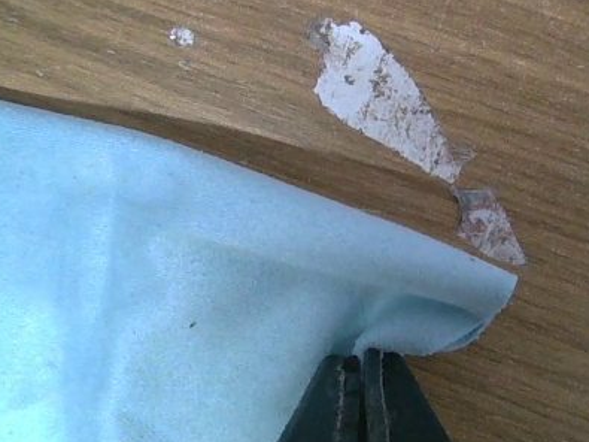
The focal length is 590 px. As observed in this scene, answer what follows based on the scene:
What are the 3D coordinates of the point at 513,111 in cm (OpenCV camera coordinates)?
(3.2, -1.6, 8.1)

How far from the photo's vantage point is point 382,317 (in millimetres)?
91

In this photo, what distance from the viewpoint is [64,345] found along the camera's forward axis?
0.351ft

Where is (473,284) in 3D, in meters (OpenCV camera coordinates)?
(0.027, 0.010, 0.088)

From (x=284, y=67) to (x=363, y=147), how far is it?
1.7cm

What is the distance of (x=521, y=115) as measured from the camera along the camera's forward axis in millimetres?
81

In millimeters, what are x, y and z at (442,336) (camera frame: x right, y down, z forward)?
(23, 18, 90)

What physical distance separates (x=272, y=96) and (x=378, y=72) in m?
0.017

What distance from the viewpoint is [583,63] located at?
7.7cm

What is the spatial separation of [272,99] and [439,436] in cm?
5.3

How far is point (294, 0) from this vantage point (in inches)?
3.37

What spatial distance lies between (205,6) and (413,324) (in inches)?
2.30

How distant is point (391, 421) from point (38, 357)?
0.068m

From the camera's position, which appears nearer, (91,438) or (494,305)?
(494,305)

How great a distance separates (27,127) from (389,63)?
0.059 meters

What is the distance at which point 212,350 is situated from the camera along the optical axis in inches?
3.91

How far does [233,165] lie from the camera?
0.309 feet

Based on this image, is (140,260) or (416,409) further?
(140,260)

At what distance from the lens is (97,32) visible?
3.73 inches

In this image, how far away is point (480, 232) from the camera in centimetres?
8.7
